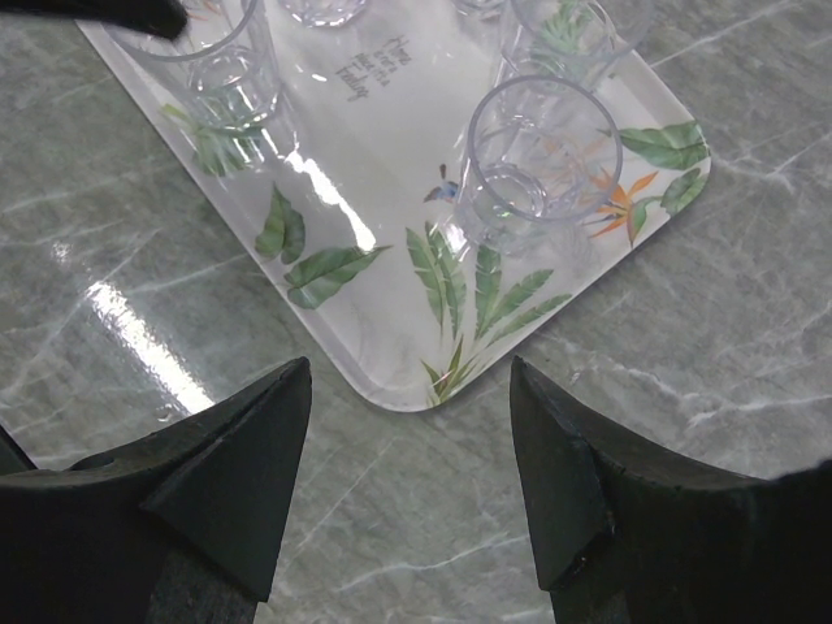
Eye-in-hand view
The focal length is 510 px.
Operator: What's the straight-line gap from fingertip to the tray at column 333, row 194 in centimeters? No need to be exact. Format: JSON
Robot: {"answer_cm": 22}
